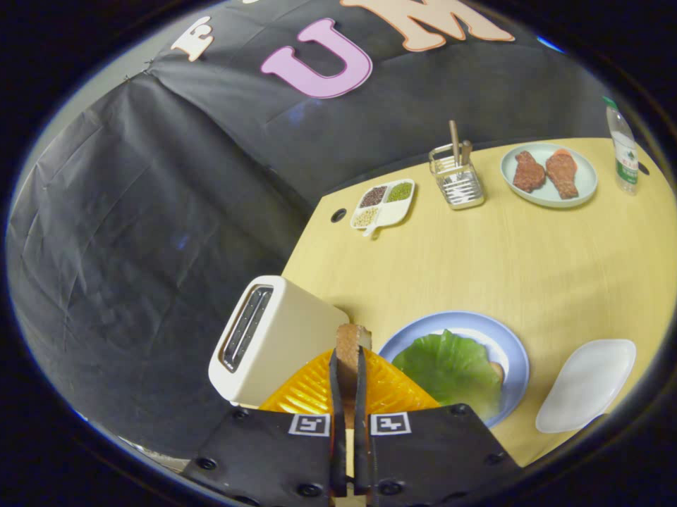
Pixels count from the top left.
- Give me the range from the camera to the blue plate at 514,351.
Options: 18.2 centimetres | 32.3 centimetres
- 18.2 centimetres
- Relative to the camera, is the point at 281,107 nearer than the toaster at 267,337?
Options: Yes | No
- No
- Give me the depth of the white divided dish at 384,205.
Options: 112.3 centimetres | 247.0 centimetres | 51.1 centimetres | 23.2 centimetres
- 51.1 centimetres
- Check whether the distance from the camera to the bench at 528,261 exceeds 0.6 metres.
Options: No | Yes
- No
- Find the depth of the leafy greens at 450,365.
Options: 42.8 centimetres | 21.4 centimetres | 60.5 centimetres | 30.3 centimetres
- 21.4 centimetres
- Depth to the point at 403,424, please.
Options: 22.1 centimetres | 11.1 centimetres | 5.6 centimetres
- 5.6 centimetres
